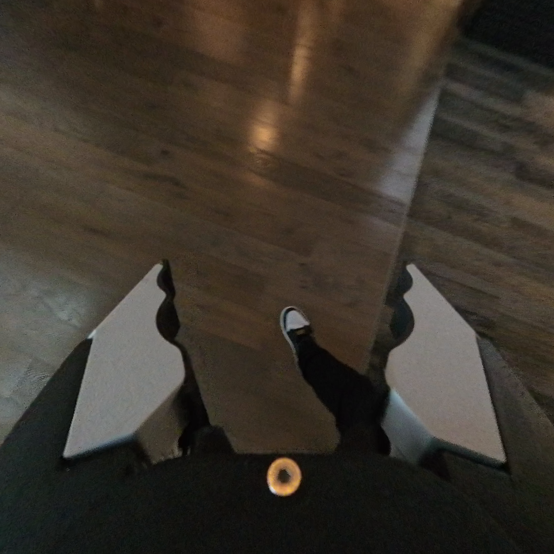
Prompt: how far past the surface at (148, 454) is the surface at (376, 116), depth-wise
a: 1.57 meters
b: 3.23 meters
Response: a

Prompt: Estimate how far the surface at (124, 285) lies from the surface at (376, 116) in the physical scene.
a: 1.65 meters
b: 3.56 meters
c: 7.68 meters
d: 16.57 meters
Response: a

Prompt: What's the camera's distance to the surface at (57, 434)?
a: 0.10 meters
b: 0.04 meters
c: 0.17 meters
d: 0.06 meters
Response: d

